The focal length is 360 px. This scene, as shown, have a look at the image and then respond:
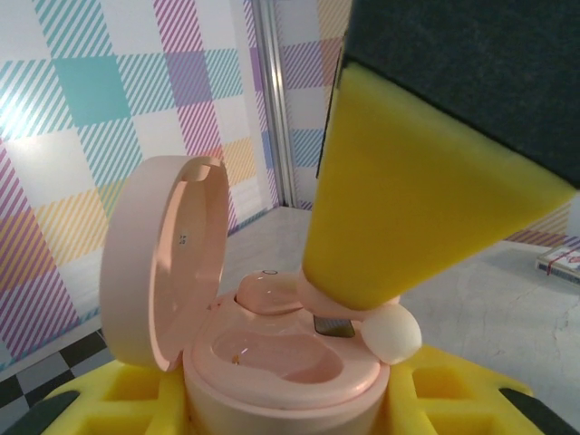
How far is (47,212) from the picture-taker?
476 millimetres

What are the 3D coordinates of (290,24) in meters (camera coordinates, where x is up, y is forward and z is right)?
(0.401, 0.731, 0.012)

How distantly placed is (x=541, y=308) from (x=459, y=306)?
0.089 meters

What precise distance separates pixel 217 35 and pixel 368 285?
72.1 cm

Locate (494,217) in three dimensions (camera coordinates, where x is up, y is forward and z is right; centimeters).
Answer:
(0.0, 4.7, 2.8)

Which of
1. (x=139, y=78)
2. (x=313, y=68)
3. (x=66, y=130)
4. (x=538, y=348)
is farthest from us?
(x=313, y=68)

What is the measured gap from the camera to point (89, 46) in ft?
1.614

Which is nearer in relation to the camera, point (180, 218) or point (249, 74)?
point (180, 218)

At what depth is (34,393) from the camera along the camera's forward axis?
0.330 m

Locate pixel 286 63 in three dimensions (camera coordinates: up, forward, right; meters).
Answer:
(0.337, 0.772, 0.004)

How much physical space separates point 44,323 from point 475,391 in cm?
57.4

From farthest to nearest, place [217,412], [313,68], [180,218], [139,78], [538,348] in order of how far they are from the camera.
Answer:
[313,68] > [139,78] > [538,348] > [180,218] > [217,412]

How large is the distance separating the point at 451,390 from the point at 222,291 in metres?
0.484

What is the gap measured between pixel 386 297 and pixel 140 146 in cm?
58.3

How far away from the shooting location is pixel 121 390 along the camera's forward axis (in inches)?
2.54

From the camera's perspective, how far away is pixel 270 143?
0.840m

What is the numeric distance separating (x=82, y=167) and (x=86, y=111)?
78mm

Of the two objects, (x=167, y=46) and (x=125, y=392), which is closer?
(x=125, y=392)

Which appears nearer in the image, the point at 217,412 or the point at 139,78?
the point at 217,412

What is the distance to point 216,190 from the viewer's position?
95 mm

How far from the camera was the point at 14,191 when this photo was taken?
1.453 ft

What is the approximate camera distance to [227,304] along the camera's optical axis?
85 mm

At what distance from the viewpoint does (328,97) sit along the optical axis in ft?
2.443
